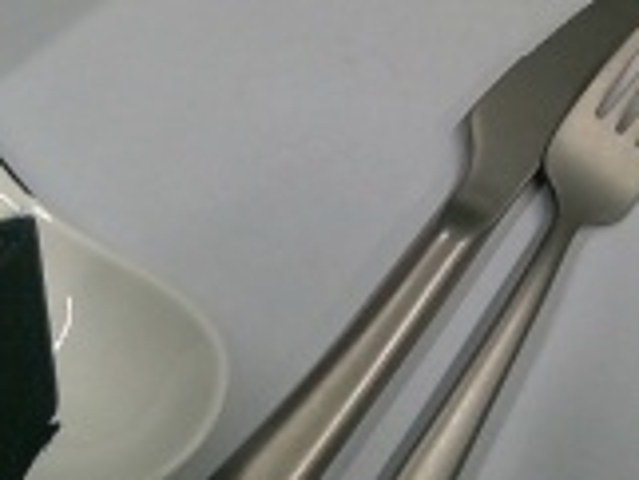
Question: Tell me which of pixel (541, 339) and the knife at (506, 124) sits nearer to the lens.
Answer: Pretty sure it's pixel (541, 339).

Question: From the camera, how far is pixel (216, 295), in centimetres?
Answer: Pixel (216, 295) sits about 17.0 cm away.

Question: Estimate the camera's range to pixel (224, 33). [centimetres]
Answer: Close to 21.3 cm.

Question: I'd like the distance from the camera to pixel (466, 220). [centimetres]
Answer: The camera is 17.8 cm from pixel (466, 220).

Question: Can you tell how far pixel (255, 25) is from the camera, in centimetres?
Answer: The depth is 21.5 cm.

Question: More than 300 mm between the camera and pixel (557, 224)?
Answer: No.

